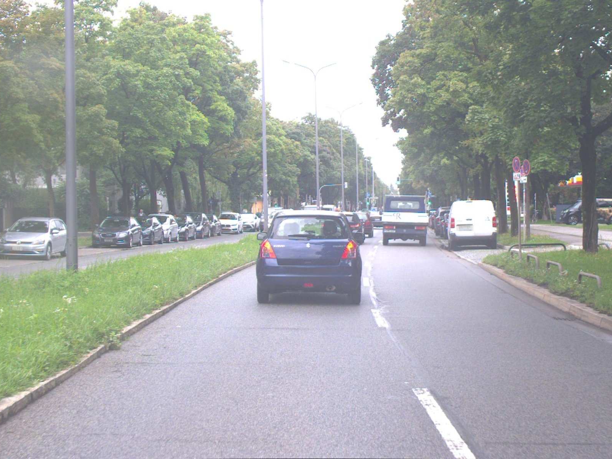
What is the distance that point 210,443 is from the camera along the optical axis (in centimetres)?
826

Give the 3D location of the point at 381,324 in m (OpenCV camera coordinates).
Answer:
(0.95, 1.20, 16.64)

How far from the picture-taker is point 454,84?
57311 millimetres

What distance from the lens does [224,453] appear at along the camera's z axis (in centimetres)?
790

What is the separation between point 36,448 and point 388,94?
199 ft

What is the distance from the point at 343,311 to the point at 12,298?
196 inches

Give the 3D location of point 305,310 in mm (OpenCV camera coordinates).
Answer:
(-14, 1186, 19437)

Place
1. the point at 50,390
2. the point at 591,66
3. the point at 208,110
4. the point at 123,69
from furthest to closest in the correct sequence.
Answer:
the point at 208,110
the point at 123,69
the point at 591,66
the point at 50,390

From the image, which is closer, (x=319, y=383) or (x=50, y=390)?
(x=50, y=390)

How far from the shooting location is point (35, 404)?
32.1 ft

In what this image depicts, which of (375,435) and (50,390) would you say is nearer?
(375,435)

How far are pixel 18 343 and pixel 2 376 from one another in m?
1.65

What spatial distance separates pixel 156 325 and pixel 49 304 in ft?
5.33

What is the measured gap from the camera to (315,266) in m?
19.8

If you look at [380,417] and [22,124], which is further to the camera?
[22,124]

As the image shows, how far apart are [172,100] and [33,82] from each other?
24110 mm

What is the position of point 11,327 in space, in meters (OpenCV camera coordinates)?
(-2.79, 0.92, 12.40)

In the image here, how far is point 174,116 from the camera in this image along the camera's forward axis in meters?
66.3

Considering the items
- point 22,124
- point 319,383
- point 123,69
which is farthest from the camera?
point 123,69

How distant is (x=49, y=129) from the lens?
45959 millimetres

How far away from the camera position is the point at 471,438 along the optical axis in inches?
335

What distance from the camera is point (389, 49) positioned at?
6707cm

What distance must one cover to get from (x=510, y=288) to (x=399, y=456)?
56.0ft
